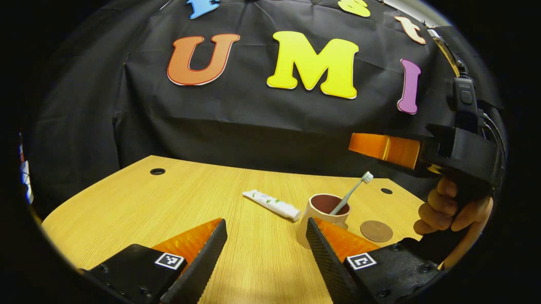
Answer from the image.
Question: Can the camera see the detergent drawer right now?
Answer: No.

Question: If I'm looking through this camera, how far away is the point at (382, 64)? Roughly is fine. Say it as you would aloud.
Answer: Forty-seven centimetres.

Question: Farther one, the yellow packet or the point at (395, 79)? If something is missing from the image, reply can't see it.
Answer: can't see it

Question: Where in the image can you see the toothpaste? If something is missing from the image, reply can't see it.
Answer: (271, 204)

